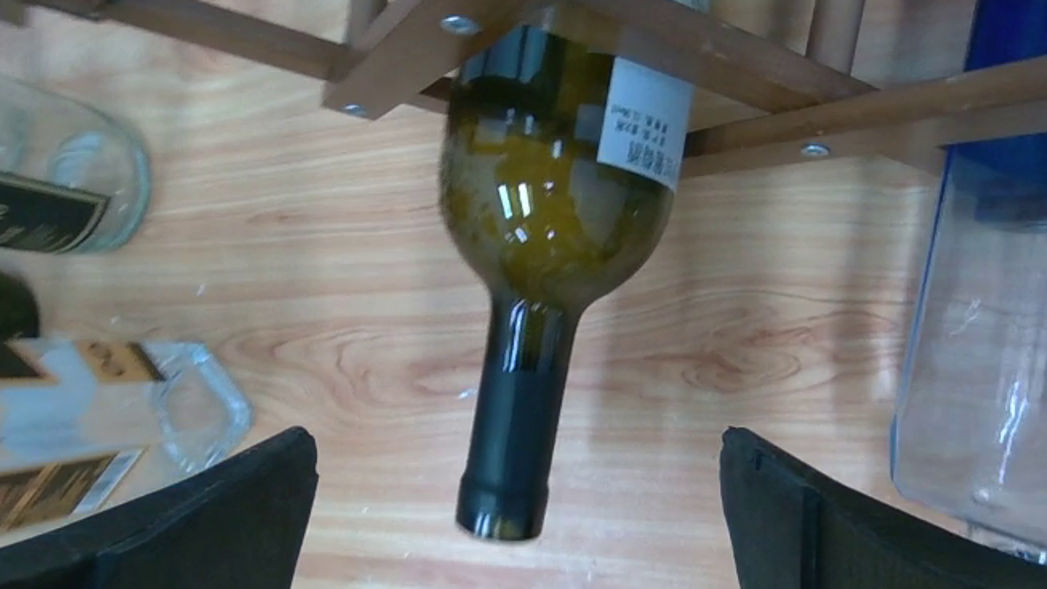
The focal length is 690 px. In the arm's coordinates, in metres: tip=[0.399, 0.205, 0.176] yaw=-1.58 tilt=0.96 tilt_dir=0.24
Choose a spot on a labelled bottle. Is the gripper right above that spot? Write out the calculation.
Labelled bottle: at (10, 168)
Going straight down, the gripper lands at: (650, 418)
Error right in the picture ≈ -0.271 m
Error up in the picture ≈ 0.112 m
Picture right, in the arm's axes = (cos(yaw), sin(yaw)) = (cos(-1.58), sin(-1.58)) = (-0.009, -1.000)
Picture up, in the arm's axes = (-sin(yaw), cos(yaw)) = (1.000, -0.009)
Move = error right · picture right + error up · picture up = -0.271 · (-0.009, -1.000) + 0.112 · (1.000, -0.009) = (0.114, 0.270) m
Target = tip + move = (0.399, 0.205) + (0.114, 0.270) = (0.513, 0.475) m
Length of the move = √(0.114² + 0.270²) = 0.293 m
Lined up (within 0.02 m)? 0.293 ≥ 0.02, so no
